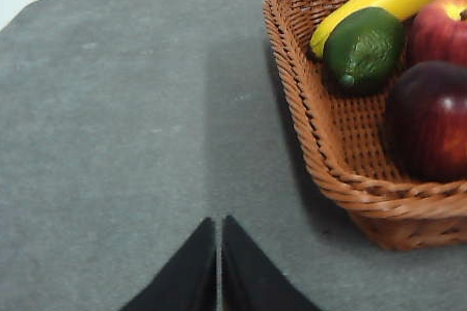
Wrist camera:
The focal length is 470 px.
Looking down the gripper's axis, how far ahead of the tips is the red-yellow apple?
20.1 centimeters ahead.
how far forward must the claw go to be level with the small green fruit
23.2 centimeters.
Should the end effector go left or right so it's aligned with the red-yellow apple?
Right, that's it.
Based on the wrist camera, what up or down move of the end effector aligns it with the red-yellow apple?
Looks like 1.4 centimeters up.
How far should the hand move laterally to line up with the plum?
Close to 11.8 centimeters right.
The gripper needs to line up with the small green fruit; what side-to-side move does that take?
About 10.3 centimeters right, I think.
